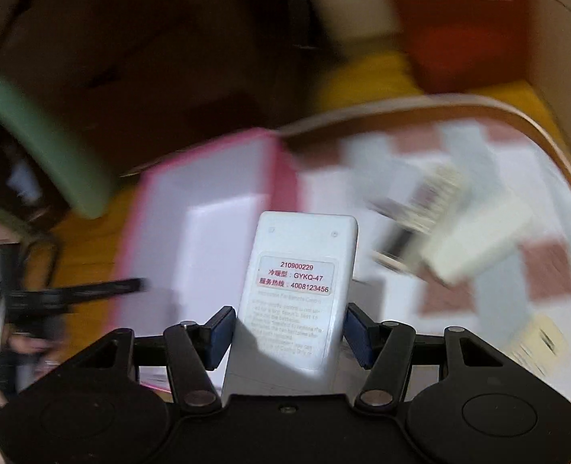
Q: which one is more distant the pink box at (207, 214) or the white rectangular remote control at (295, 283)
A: The pink box
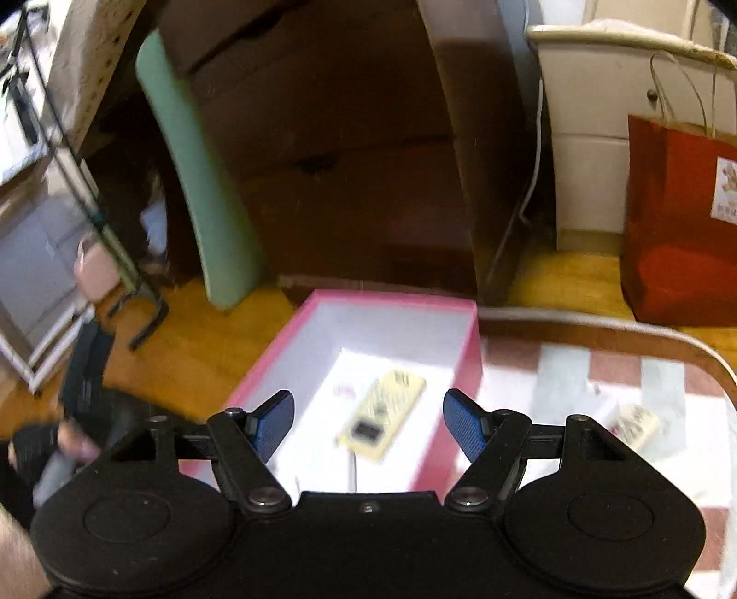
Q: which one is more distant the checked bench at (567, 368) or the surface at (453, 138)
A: The checked bench at (567, 368)
